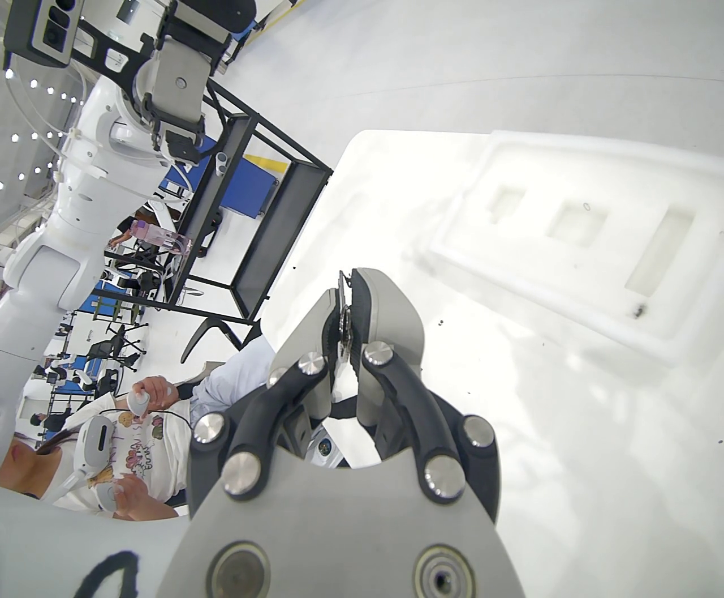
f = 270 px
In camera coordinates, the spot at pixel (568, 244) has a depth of 31.0 cm.
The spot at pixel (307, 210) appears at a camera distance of 113.7 cm.
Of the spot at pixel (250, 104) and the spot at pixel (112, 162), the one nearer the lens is the spot at pixel (112, 162).
